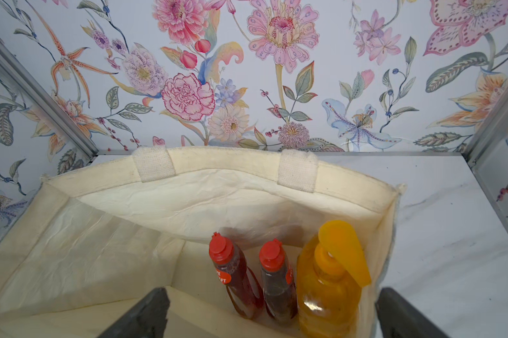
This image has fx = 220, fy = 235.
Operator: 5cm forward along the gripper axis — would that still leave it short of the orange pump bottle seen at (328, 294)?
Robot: Yes
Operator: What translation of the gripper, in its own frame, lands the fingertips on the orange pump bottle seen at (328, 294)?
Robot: 6.0cm right; 12.0cm down; 9.4cm forward
